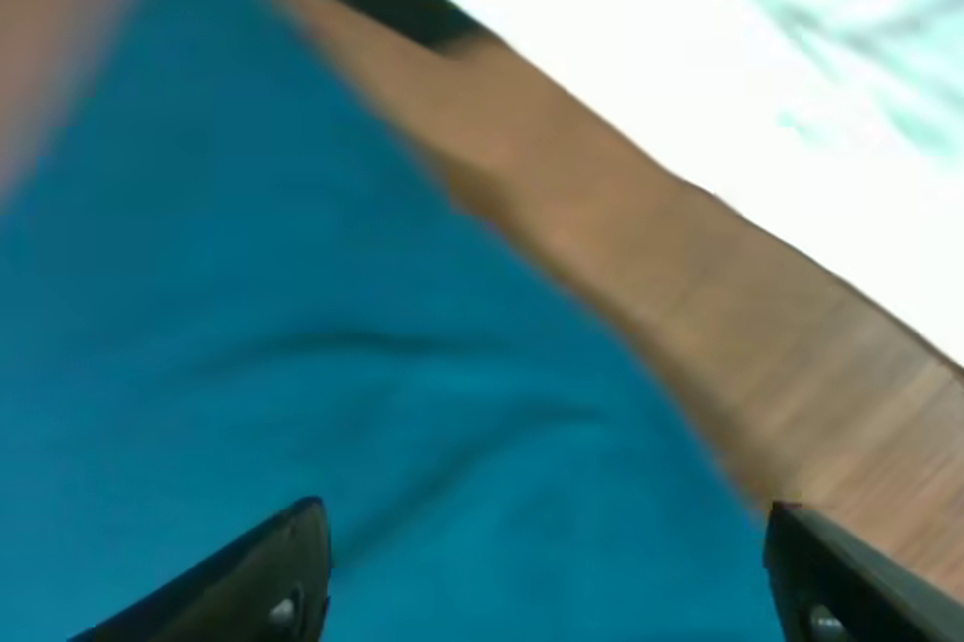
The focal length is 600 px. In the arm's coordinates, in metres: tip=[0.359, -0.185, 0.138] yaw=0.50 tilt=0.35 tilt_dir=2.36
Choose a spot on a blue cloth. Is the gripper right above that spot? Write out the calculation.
Blue cloth: at (269, 337)
Going straight down, the gripper lands at: (601, 361)
Gap right in the image: about -0.147 m
Gap up in the image: about 0.006 m
Image right, in the arm's axes = (cos(yaw), sin(yaw)) = (cos(0.50), sin(0.50)) = (0.878, 0.479)
Image up, in the arm's axes = (-sin(yaw), cos(yaw)) = (-0.479, 0.878)
Move = gap right * image right + gap up * image up = -0.147 * (0.878, 0.479) + 0.006 * (-0.479, 0.878) = (-0.132, -0.065) m
Target = tip + move = (0.359, -0.185) + (-0.132, -0.065) = (0.227, -0.250) m
Distance to move = sqrt((-0.132)^2 + (-0.065)^2) = 0.147 m
Lined up (within 0.02 m)? 0.147 >= 0.02, so no
